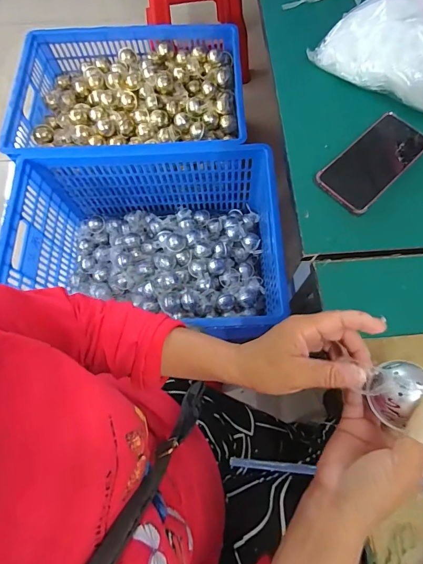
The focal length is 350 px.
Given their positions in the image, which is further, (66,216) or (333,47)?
(66,216)

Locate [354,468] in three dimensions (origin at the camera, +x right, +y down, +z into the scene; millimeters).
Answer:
(112, 141, 289)

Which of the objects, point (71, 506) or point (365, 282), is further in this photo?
point (365, 282)

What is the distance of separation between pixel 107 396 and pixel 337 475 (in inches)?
7.48

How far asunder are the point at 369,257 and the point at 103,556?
0.382 m

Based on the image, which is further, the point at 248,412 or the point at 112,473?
the point at 248,412

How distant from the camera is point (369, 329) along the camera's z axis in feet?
1.011

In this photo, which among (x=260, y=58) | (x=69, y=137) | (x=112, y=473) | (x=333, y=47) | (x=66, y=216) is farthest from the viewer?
(x=260, y=58)

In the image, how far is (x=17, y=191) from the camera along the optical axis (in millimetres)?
889

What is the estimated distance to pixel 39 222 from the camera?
1.000m

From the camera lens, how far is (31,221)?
0.959 m

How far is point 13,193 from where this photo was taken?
2.906 feet

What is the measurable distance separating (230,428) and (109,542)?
1.043ft

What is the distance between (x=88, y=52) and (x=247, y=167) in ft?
2.342

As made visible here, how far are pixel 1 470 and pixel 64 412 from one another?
0.149ft

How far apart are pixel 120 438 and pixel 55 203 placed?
38.32 inches

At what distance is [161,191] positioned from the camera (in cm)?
109.3

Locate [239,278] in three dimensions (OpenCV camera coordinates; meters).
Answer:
(0.089, -0.023, 1.091)

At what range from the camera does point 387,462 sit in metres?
0.278

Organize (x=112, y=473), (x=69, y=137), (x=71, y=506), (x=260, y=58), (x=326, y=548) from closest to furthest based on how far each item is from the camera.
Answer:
1. (x=71, y=506)
2. (x=112, y=473)
3. (x=326, y=548)
4. (x=69, y=137)
5. (x=260, y=58)

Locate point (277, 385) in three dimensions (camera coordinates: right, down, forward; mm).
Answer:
(58, 86, 316)

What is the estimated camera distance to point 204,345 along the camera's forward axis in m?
0.354

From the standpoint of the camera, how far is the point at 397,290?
0.419 meters
